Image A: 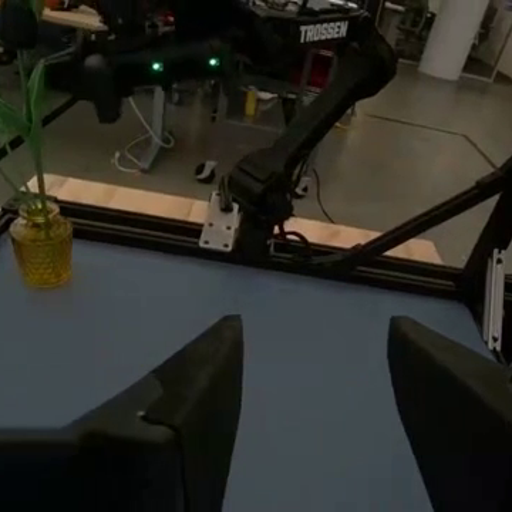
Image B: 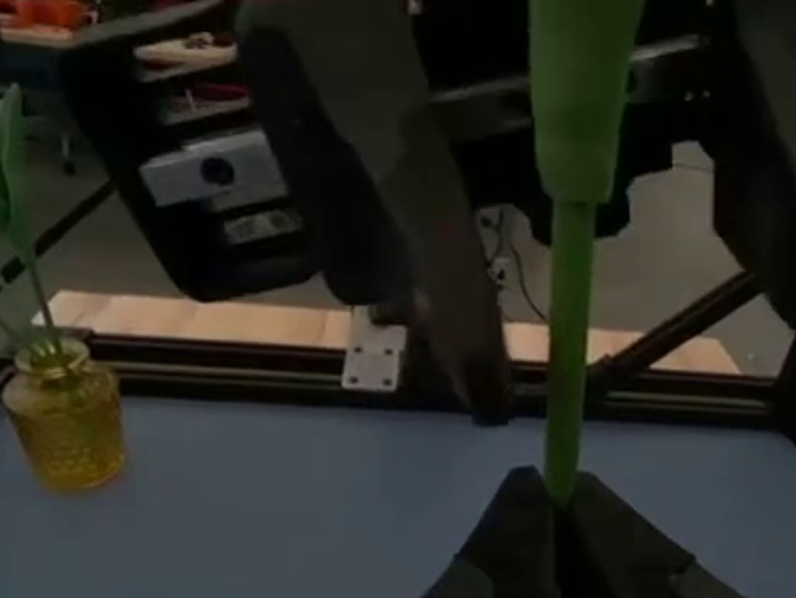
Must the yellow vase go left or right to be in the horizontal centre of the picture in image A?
Right
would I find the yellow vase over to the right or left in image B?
Left
